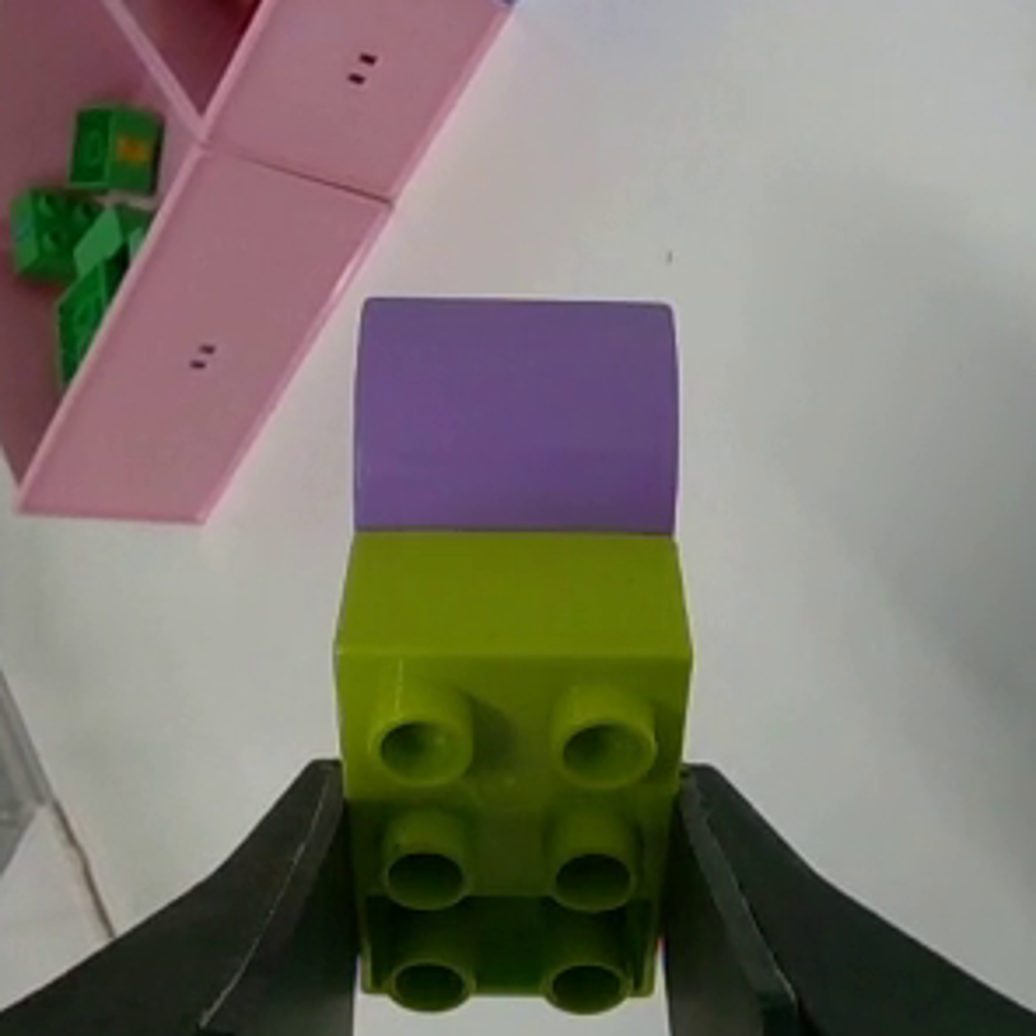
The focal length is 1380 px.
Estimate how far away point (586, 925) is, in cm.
13.7
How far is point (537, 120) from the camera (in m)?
0.41
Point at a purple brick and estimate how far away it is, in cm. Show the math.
Location: (509, 414)
Edge pixels: (359, 414), (678, 418)
Size in the image = sqrt((678 - 359)^2 + (418 - 414)^2) = 319 px
True size: about 3.1 cm
Distance = focal length * true size / size in the image = 1380 * 3.1 / 319 = 13.4 cm
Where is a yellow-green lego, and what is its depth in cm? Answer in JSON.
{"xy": [509, 663], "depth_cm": 12.1}
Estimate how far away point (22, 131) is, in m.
0.54
